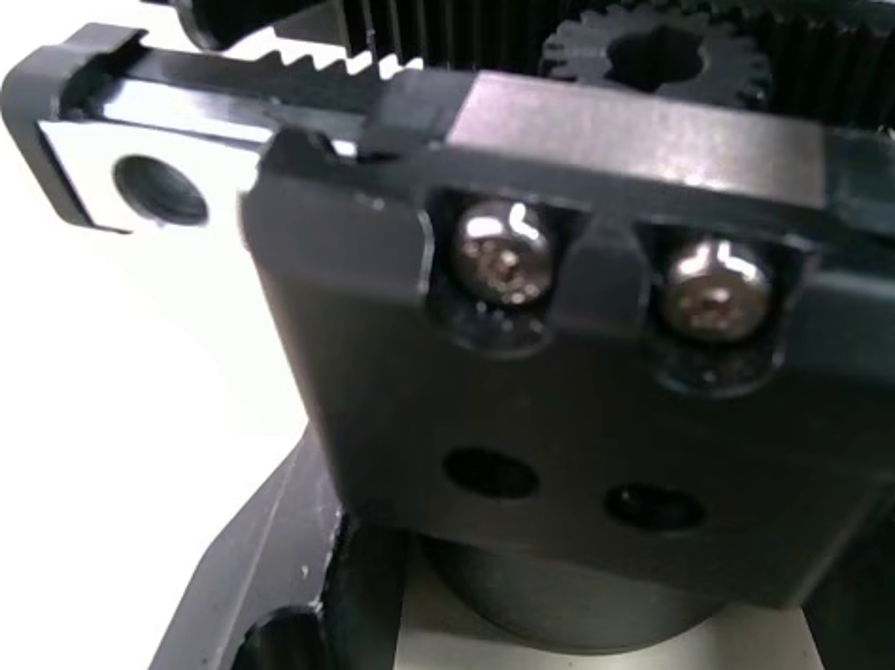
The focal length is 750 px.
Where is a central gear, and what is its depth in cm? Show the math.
Location: (646, 48)
Endpoints: (556, 33), (771, 68)
Apparent size = sqrt((771 - 556)^2 + (68 - 33)^2) = 218 px
Physical size ≈ 1.5 cm
Distance = focal length * physical size / apparent size = 750 * 1.5 / 218 = 5.2 cm
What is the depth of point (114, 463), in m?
0.091
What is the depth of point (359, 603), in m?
0.064
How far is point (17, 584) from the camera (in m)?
0.081
